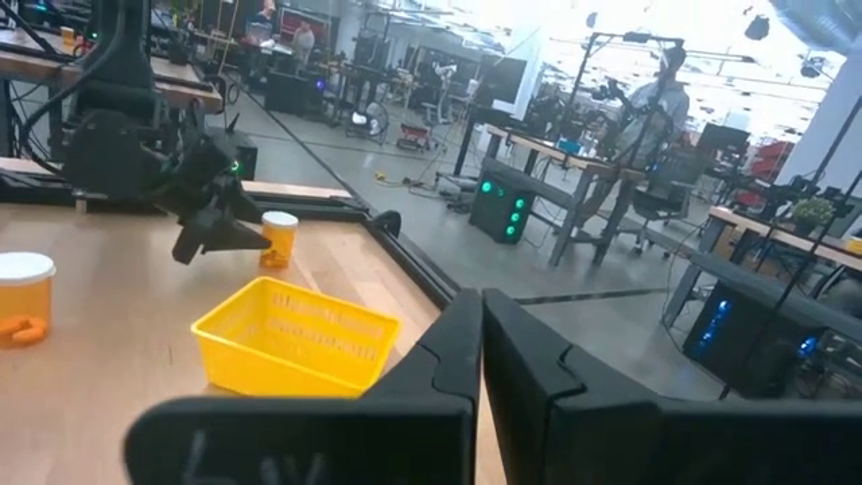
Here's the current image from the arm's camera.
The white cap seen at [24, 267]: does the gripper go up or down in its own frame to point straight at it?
down
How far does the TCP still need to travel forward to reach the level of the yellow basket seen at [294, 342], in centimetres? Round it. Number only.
28
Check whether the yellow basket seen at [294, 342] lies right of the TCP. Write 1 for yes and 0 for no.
0
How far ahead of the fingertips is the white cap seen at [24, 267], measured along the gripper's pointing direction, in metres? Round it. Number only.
0.22
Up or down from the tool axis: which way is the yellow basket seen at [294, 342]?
down
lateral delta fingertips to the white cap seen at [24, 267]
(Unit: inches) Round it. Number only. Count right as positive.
-13
